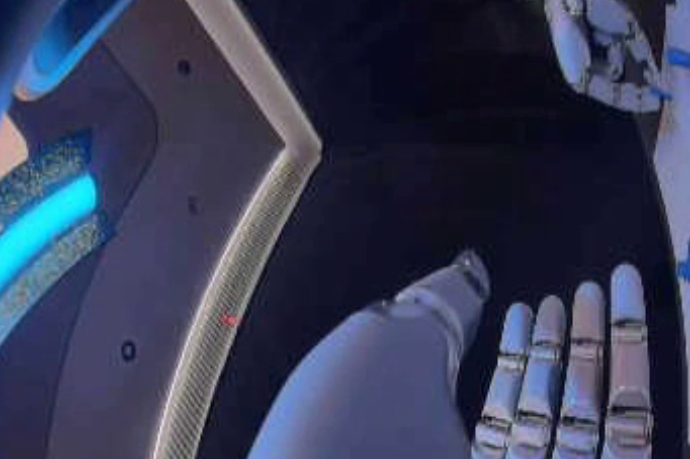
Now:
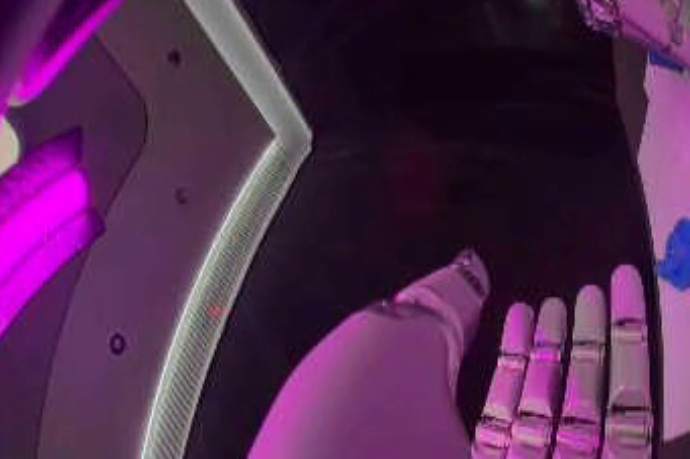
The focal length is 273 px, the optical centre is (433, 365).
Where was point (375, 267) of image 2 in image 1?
[388, 274]
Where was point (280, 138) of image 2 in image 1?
[290, 147]
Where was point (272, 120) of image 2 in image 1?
[282, 129]
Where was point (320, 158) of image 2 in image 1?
[331, 167]
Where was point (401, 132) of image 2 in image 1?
[412, 139]
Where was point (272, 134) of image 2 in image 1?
[282, 143]
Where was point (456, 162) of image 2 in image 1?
[467, 168]
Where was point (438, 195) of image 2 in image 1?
[450, 200]
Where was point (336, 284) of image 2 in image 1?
[349, 290]
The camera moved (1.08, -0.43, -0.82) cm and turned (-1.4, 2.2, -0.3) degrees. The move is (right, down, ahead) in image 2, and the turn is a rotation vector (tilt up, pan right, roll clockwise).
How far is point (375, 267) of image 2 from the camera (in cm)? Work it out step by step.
Same point in image 1: (388, 274)
Lens distortion: too large to triangulate
Depth ≈ 85.8 cm
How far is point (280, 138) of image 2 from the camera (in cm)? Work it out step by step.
Same point in image 1: (290, 147)
Lens distortion: too large to triangulate
Depth ≈ 122.0 cm
